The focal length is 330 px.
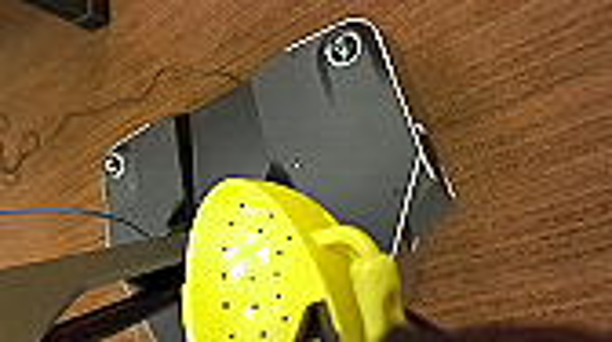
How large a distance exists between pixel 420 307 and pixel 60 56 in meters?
1.45

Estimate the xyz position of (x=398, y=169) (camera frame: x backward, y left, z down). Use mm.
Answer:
(-436, -124, -2)

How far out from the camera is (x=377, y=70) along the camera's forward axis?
0.47 metres

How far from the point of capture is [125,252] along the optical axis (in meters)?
0.35

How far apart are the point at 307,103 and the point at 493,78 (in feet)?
1.32

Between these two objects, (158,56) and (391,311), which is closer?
(391,311)

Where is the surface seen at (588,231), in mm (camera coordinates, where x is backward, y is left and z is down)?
(-598, -516, 110)

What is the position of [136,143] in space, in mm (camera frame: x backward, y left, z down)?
(-694, 356, -58)

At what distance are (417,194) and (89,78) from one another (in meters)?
1.19

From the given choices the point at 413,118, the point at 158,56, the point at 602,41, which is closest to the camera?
the point at 413,118

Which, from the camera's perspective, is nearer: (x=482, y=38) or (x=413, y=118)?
(x=413, y=118)

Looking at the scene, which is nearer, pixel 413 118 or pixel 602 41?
pixel 413 118

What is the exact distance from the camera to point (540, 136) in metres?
0.62

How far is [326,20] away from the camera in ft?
2.59

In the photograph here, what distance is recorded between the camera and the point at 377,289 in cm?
13.6

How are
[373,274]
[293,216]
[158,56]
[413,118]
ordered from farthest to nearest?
[158,56]
[413,118]
[293,216]
[373,274]

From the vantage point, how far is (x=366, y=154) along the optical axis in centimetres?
46.2

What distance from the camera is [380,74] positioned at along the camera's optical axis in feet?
1.54

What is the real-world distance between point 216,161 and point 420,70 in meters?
0.46

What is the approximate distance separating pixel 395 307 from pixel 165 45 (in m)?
1.08

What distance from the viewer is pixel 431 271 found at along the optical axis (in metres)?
0.69

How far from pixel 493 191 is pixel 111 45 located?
1.21 meters

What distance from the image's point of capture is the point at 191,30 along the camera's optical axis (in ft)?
3.18
